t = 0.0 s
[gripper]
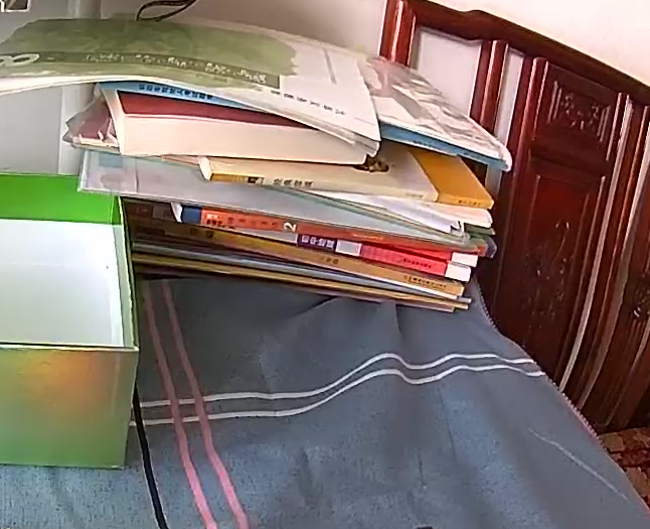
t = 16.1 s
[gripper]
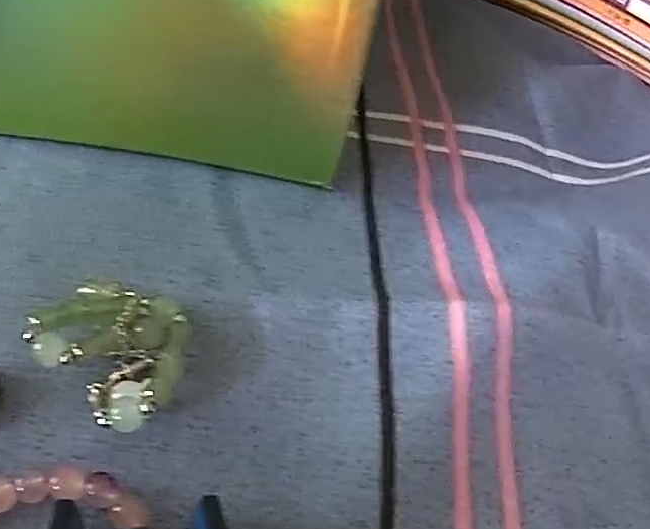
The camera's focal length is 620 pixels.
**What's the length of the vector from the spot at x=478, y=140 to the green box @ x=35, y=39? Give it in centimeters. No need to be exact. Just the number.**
16

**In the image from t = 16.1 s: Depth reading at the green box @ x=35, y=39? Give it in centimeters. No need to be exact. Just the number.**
16

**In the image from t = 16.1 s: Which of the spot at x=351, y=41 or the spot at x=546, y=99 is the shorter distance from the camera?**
spot at x=351, y=41

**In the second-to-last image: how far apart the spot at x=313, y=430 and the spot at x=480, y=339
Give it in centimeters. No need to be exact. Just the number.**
22

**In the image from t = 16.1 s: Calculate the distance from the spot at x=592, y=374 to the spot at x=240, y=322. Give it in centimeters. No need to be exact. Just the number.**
11

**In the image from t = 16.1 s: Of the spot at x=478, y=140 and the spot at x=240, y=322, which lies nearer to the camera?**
spot at x=240, y=322

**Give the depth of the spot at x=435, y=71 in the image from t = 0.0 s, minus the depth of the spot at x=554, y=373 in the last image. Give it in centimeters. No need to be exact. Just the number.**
55

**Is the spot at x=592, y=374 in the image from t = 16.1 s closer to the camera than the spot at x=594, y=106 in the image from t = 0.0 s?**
yes

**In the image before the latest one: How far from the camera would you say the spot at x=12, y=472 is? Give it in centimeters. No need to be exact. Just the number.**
25

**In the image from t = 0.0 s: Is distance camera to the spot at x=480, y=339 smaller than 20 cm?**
no

